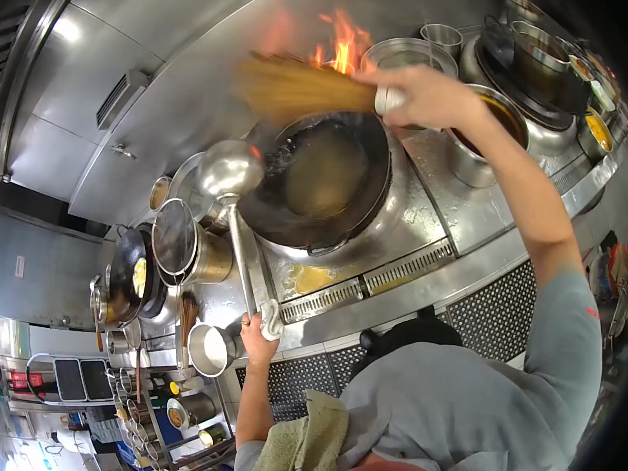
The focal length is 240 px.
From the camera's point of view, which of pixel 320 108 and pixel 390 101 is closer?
pixel 390 101

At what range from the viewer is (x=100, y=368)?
40.06 inches

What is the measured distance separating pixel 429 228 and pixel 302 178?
0.393m

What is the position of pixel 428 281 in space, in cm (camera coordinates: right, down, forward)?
(29.4, 11.5, 55.9)

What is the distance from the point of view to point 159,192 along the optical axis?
977mm

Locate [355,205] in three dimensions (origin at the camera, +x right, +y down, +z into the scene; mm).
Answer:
(101, -71, 574)

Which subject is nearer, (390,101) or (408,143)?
(390,101)

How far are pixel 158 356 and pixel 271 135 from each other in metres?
1.068

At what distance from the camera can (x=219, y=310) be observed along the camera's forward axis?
2.604ft

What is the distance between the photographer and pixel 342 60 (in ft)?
1.608

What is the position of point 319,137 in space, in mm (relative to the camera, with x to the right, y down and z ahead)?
(21, -288, 671)

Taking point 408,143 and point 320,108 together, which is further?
point 408,143

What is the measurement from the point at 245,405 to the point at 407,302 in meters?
0.451

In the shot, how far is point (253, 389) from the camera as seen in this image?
0.418m

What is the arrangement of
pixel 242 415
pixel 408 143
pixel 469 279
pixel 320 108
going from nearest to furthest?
1. pixel 320 108
2. pixel 242 415
3. pixel 469 279
4. pixel 408 143

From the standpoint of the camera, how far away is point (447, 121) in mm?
209

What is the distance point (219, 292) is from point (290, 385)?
3.081 feet

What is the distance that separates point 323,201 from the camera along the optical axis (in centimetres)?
63.8

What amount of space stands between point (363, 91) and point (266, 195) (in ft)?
1.539

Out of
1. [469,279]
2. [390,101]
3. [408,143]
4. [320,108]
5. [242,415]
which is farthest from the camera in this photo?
[408,143]

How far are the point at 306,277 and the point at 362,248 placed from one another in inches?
7.85

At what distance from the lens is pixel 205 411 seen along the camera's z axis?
3.680ft

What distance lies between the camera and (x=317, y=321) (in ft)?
2.050
